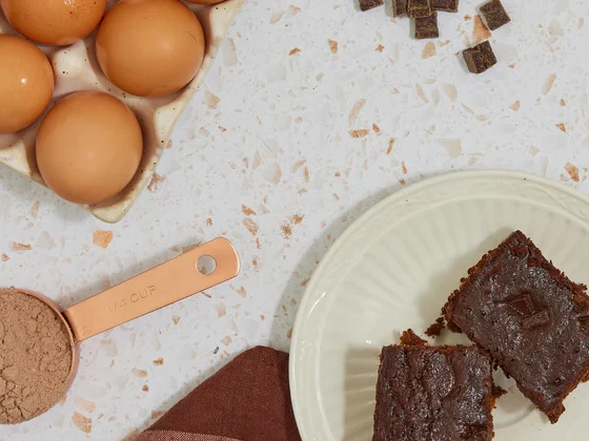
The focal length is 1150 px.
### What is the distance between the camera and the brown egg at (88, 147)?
17.6 inches.

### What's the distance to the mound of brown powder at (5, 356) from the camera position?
18.9 inches.

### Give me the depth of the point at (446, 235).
19.3 inches.

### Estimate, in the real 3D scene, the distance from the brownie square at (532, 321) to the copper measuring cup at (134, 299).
6.6 inches.

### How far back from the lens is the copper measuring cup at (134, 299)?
19.2 inches.

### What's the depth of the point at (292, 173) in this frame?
19.6 inches.

